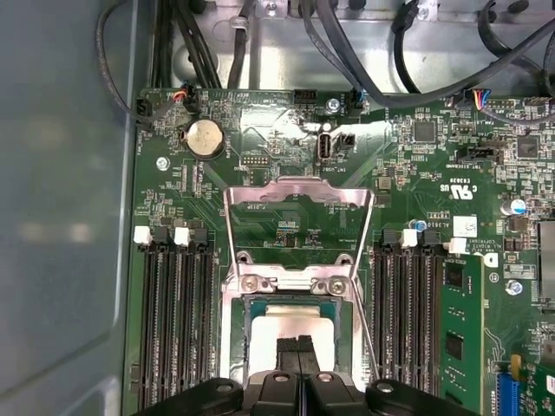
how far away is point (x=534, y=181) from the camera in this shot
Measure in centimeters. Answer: 19.0cm
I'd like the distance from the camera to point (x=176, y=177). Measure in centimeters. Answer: 19.2cm
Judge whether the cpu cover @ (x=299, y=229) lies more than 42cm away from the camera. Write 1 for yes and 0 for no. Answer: 0
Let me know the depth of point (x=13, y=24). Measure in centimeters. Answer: 10.7cm
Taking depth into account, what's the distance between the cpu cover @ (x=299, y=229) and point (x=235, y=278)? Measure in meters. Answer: 0.044m
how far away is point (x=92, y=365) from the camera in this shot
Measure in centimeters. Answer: 15.8cm
